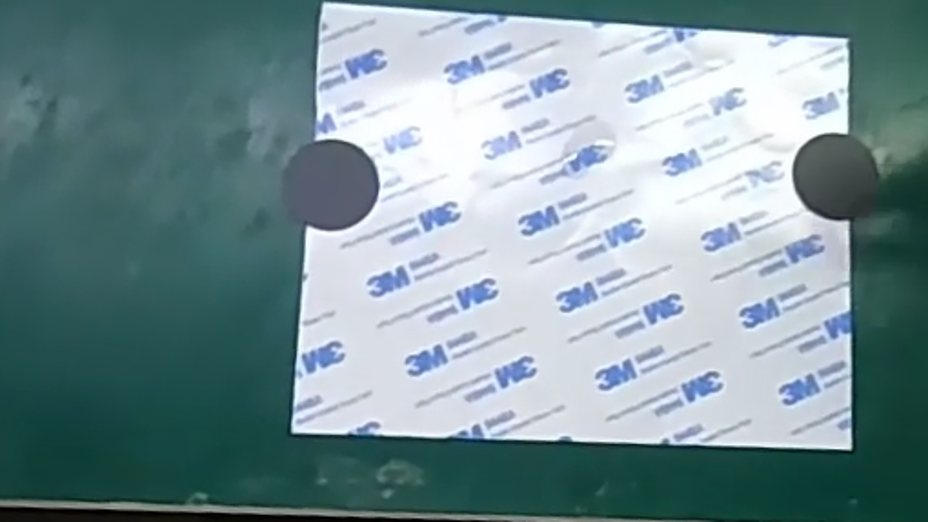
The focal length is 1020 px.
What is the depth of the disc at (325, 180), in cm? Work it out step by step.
Opposite edges: (281, 185), (380, 185)
True size ≈ 3.1 cm
Size in pixels = 380 − 281 = 99 px
Distance = focal length × true size / size in pixels = 1020 × 3.1 / 99 = 31.9 cm
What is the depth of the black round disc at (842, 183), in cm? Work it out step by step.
Opposite edges: (790, 176), (882, 176)
True size ≈ 3.0 cm
Size in pixels = 882 − 790 = 92 px
Distance = focal length × true size / size in pixels = 1020 × 3.0 / 92 = 33.3 cm
